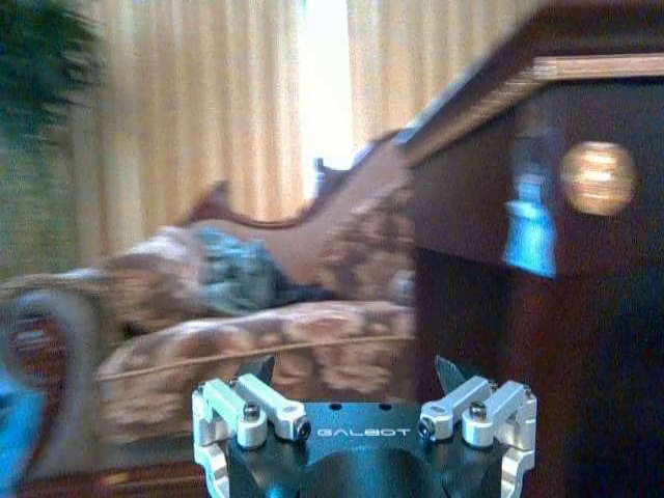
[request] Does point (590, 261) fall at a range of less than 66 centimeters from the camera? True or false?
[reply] True
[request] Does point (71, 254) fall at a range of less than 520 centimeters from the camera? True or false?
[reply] True
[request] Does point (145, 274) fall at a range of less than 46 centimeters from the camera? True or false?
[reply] False
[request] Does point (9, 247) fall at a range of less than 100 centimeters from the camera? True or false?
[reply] False
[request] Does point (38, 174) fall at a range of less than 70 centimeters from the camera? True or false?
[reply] False
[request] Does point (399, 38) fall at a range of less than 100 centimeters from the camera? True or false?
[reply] False
